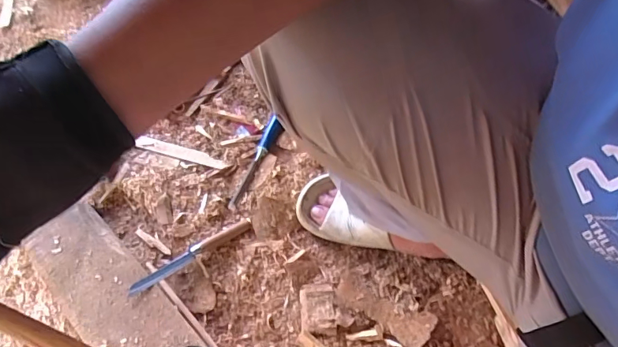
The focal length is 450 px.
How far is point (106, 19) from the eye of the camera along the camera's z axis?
9.89 inches

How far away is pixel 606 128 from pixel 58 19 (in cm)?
111.5

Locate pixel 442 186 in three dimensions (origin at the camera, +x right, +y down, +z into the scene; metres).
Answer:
(0.116, 0.011, 0.409)

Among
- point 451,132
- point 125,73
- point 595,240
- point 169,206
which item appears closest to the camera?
point 125,73

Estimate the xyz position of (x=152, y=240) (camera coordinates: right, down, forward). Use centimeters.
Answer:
(-25.8, 11.0, 73.2)

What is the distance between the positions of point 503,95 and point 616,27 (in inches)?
6.38

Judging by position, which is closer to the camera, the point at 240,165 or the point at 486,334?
the point at 486,334

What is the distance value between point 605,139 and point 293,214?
1.818ft

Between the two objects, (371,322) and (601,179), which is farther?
(371,322)

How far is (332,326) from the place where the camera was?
0.658m

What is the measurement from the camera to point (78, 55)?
239 mm

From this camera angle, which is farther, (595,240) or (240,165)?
(240,165)

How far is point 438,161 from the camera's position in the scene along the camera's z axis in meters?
0.399

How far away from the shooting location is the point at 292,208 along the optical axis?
2.511 feet

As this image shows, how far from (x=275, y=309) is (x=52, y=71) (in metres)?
0.528

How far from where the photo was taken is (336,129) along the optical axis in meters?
0.388

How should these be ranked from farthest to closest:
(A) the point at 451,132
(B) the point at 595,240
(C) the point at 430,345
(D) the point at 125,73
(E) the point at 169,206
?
(E) the point at 169,206 > (C) the point at 430,345 > (A) the point at 451,132 > (B) the point at 595,240 > (D) the point at 125,73

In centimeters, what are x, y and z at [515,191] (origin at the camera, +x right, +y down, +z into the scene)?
(17.8, 1.5, 41.0)

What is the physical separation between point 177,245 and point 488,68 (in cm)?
53.1

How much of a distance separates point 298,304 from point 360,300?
92 millimetres

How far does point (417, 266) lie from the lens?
716 millimetres

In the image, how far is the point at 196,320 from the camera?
67.5 centimetres

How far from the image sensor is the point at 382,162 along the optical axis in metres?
0.399
